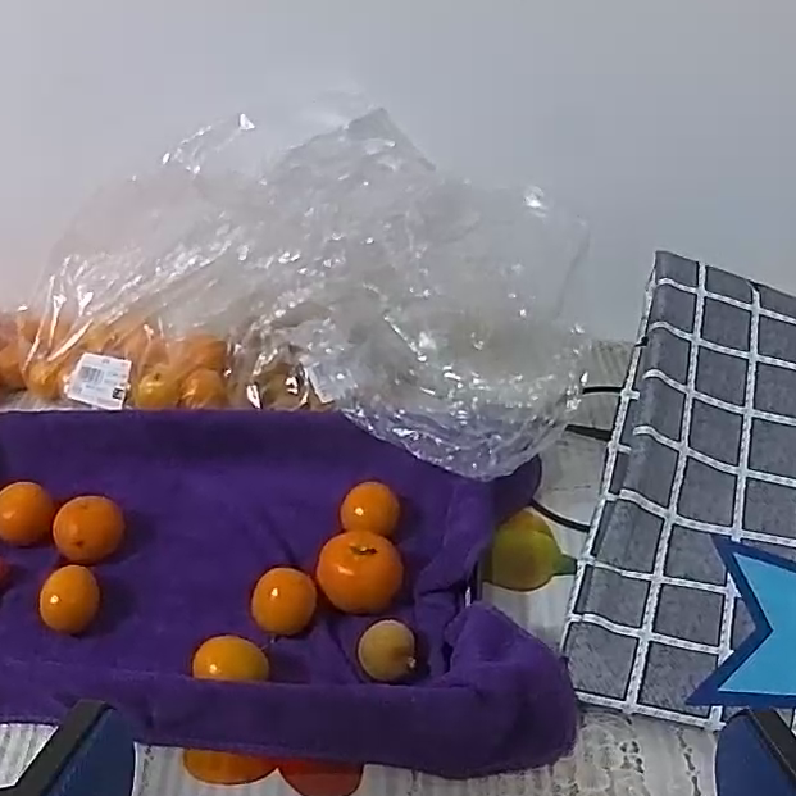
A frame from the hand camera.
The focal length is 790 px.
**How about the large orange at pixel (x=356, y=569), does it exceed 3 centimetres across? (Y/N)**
Y

